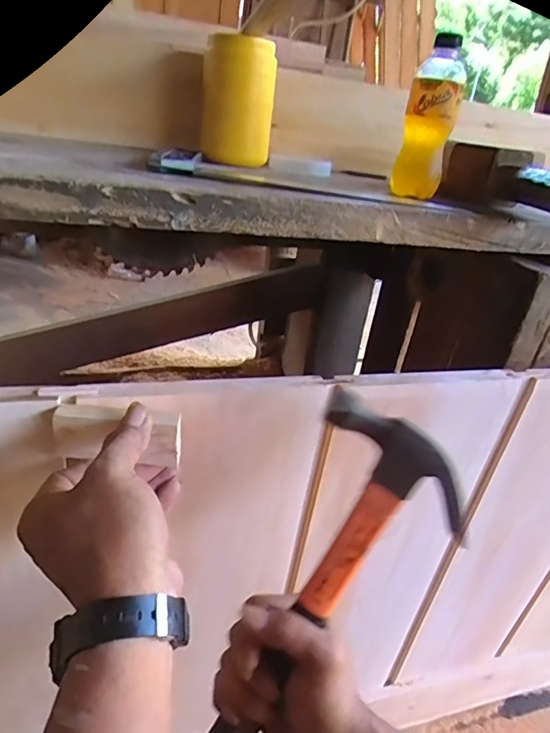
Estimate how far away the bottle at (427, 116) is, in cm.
55.8
